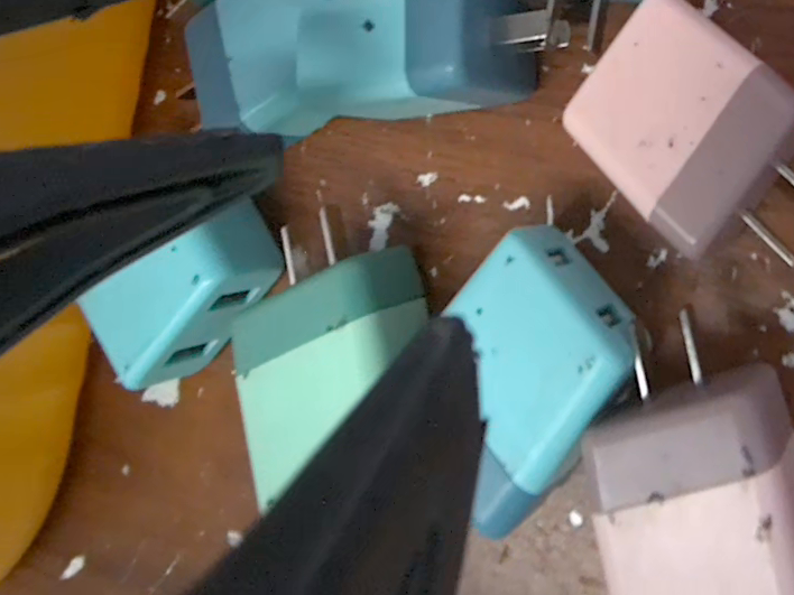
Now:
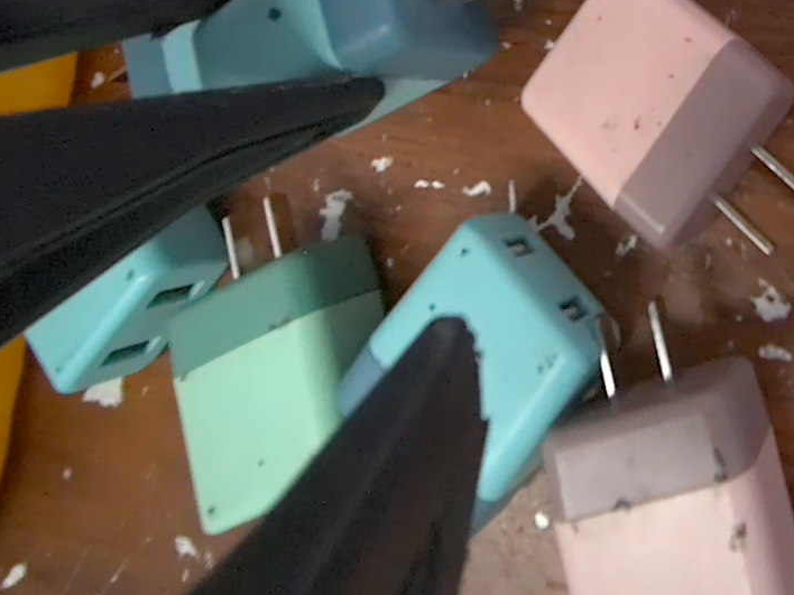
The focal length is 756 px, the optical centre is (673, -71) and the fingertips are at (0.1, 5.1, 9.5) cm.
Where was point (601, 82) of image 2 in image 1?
[637, 103]
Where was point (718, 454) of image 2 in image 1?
[746, 451]
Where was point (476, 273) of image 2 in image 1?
[519, 281]
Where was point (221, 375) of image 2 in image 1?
[279, 375]
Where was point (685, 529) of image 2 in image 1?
[714, 520]
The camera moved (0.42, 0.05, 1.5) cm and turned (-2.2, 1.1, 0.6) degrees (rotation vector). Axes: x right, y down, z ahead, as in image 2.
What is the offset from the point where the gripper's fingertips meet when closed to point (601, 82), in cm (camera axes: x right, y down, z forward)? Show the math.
Match in image 1: (637, 103)
Lens distortion: small
Corrected for the turn = (637, 103) rotated by (2.2, -1.1, -0.6) degrees = (624, 73)
Disparity in x = 624 − 601 = 23 px
Pixels from centre = 624 − 673 = -49 px
Depth = (focal length × move right − pixels from centre × move ahead) ÷ disparity = (756 × 0.42 − (-49) × 1.5) ÷ 23 = (317.52 − (-73.5)) ÷ 23 = 391.02 ÷ 23 = 17.0 cm
Right of the camera ≈ -1.6 cm
Down from the camera ≈ 3.2 cm
From the fingertips = (right, down, depth) − fingertips = (-1.6, 3.2, 17.0) − (0.1, 5.1, 9.5) = (-1.7, -1.9, 7.5) cm
Between the fingers? no
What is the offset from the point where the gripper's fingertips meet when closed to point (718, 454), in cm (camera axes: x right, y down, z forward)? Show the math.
Match in image 1: (746, 451)
Lens distortion: small
Corrected for the turn = (746, 451) rotated by (2.2, -1.1, -0.6) degrees = (735, 408)
Disparity in y = 408 − 454 = -46 px
Pixels from centre = 408 − (-71) = 479 px
Depth = (focal length × move down − pixels from centre × move ahead) ÷ disparity = (756 × 0.05 − 479 × 1.5) ÷ (-46) = (37.8 − 718.5) ÷ (-46) = -680.7 ÷ (-46) = 14.8 cm
Right of the camera ≈ 0.9 cm
Down from the camera ≈ 9.6 cm
From the fingertips = (right, down, depth) − fingertips = (0.9, 9.6, 14.8) − (0.1, 5.1, 9.5) = (0.8, 4.5, 5.3) cm
Between the fingers? no
